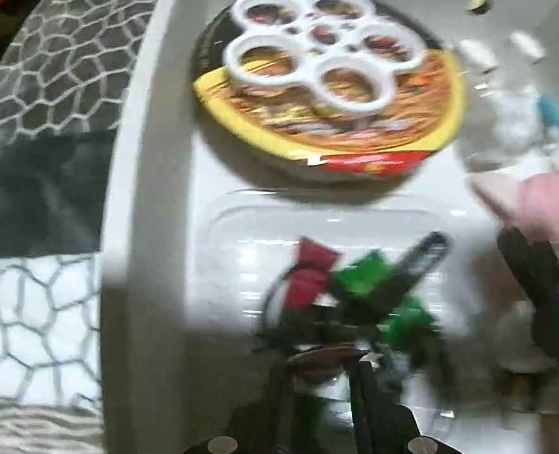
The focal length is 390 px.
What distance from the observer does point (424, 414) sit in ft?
0.600

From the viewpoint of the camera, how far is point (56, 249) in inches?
8.57

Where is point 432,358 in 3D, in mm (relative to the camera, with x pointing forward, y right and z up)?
(196, 85, -73)

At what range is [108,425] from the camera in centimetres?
8.7

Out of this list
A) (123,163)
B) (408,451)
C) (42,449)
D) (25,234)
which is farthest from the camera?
(25,234)

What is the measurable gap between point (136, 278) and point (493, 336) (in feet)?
0.612

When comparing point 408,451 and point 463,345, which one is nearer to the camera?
point 408,451

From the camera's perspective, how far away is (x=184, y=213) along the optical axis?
0.677 feet

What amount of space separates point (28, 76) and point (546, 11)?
0.464m

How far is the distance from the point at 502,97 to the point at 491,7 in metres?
0.121

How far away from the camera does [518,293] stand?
0.208 metres

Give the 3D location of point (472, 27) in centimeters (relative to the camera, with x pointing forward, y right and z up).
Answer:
(29.1, 16.8, 18.8)

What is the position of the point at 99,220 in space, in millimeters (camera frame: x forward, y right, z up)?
(227, -113, 6)

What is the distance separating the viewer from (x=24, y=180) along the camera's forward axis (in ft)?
0.775

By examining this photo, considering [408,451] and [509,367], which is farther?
[509,367]

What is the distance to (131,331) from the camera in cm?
10.2

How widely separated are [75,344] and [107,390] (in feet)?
0.420

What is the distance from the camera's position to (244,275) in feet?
0.687

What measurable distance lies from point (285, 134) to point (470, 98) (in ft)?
0.465

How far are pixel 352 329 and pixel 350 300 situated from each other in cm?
1.6

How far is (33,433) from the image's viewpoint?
17.1 cm

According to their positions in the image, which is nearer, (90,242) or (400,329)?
(400,329)

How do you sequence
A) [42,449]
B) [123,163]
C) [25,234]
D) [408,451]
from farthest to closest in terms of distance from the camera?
[25,234]
[42,449]
[123,163]
[408,451]
